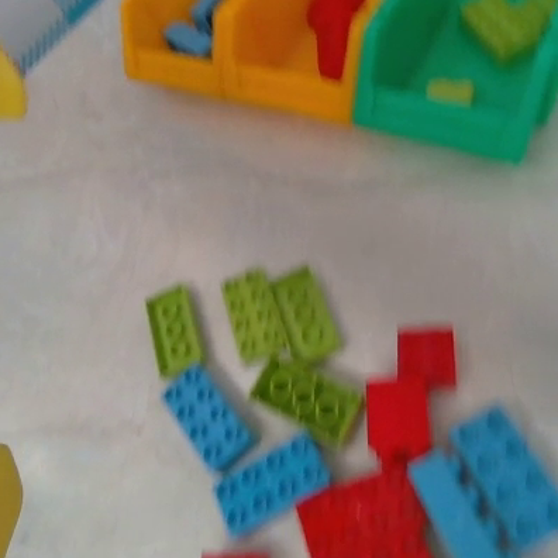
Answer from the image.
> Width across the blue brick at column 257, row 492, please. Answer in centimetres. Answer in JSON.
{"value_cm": 3.0}
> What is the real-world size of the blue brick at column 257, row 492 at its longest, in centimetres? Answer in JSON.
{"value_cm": 6.2}
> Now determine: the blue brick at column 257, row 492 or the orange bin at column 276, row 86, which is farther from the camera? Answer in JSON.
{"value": "orange bin"}
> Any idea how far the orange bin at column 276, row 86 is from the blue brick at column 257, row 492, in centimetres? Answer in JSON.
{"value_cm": 28.9}
